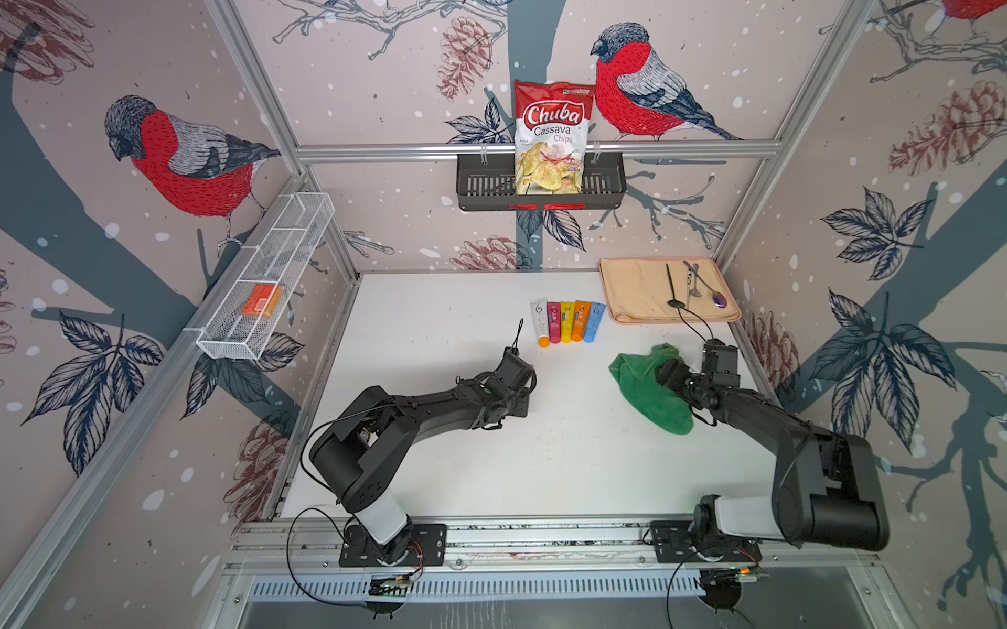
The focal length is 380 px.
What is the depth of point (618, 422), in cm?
90.6
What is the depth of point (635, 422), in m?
0.913
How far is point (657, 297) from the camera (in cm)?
114.5
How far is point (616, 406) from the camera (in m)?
0.941
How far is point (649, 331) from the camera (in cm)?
108.3
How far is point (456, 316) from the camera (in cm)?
112.1
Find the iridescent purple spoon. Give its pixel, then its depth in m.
(719, 301), 1.147 m
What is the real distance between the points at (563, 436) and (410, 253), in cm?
74.1
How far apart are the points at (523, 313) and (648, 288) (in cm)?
39.6
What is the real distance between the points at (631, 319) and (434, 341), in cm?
56.3
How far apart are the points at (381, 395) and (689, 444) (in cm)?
73.0
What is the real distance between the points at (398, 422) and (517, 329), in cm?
32.1
